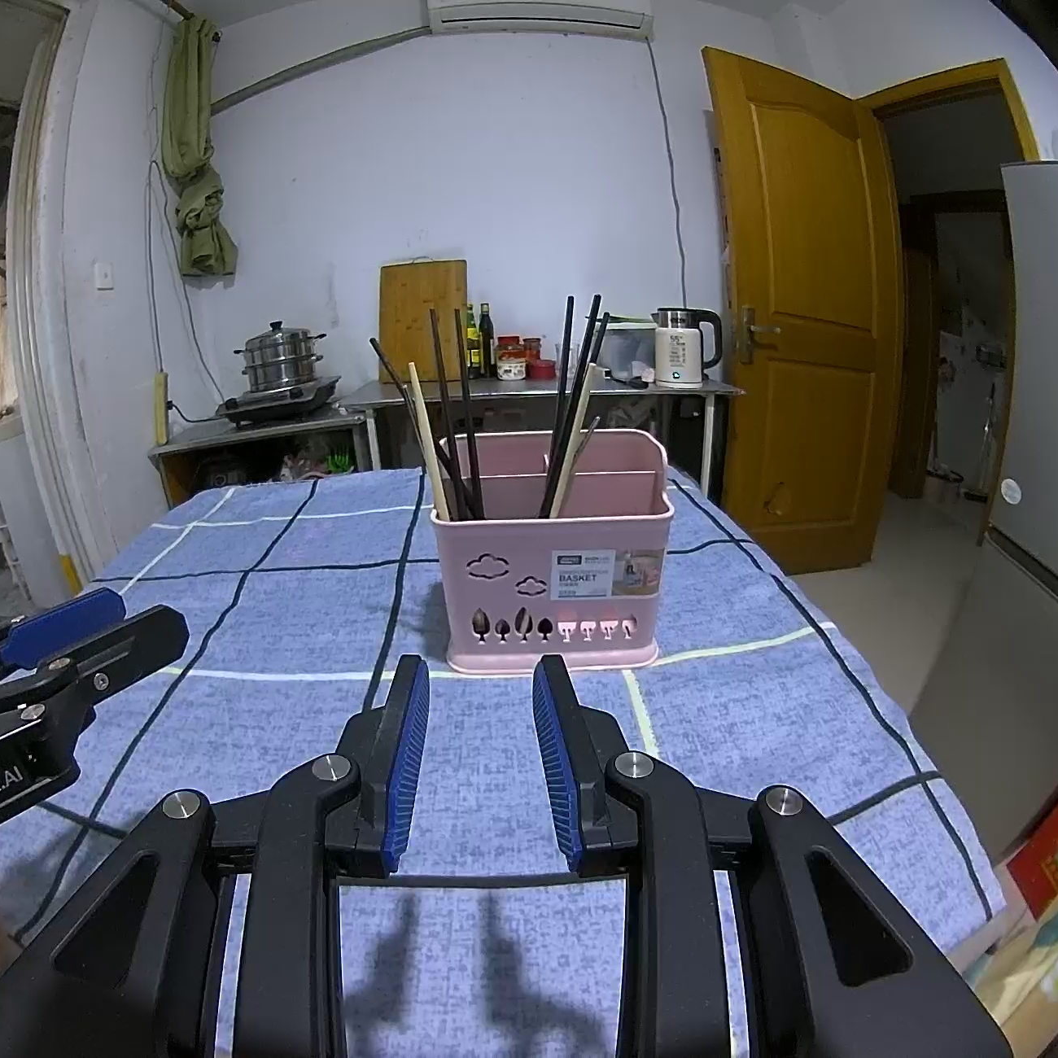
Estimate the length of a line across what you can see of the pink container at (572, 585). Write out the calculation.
True span: about 13.6 cm
Edge pixels: (439, 556), (665, 546)
Apparent span = sqrt((665 - 439)^2 + (556 - 546)^2) = 226 px
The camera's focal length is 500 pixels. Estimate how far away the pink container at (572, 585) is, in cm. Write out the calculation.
Depth = focal length * true span / apparent span = 500 * 13.6 / 226 = 30.1 cm
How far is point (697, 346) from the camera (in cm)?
124.4
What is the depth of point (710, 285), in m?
1.55
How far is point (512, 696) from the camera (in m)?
0.30
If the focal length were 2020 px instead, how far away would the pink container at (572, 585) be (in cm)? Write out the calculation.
Depth = focal length * true span / apparent span = 2020 * 13.6 / 226 = 121.6 cm
